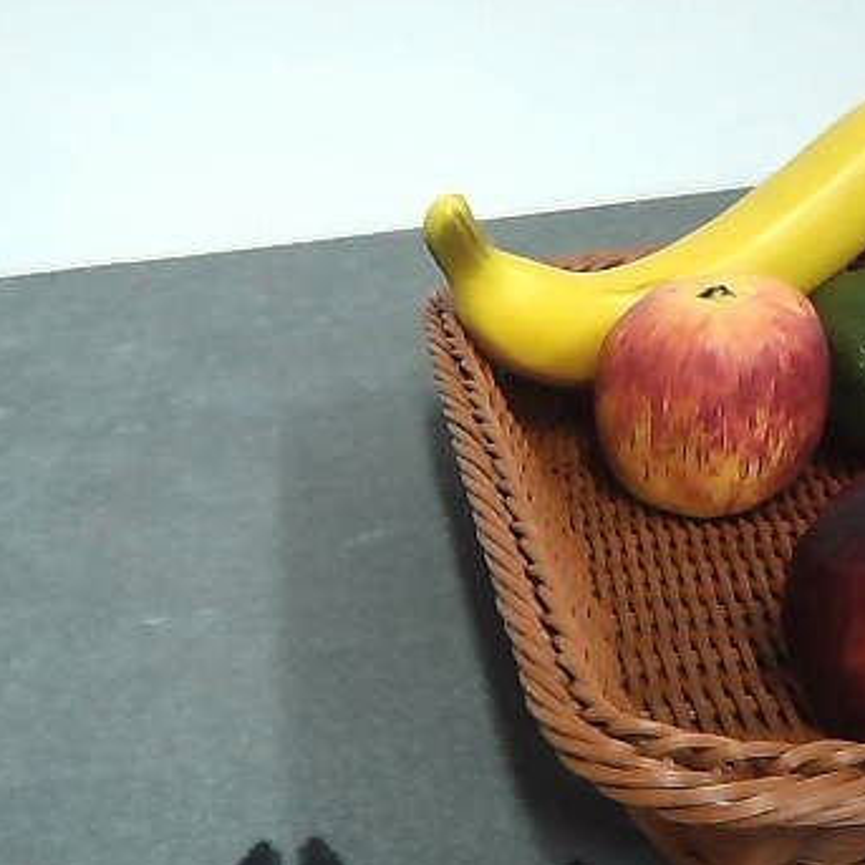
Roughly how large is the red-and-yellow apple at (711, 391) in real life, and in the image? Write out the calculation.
Real span ≈ 7.3 cm
Endpoints: (711, 276), (711, 515)
Apparent span = 515 - 276 = 239 px
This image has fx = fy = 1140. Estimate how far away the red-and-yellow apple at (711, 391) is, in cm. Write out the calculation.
Distance = focal length · real span / apparent span = 1140 · 7.3 / 239 = 34.8 cm
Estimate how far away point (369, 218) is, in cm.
69.2
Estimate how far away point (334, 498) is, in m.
0.429
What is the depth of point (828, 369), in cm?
34.4
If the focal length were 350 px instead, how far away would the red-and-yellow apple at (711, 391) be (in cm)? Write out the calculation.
Distance = focal length · real span / apparent span = 350 · 7.3 / 239 = 10.7 cm
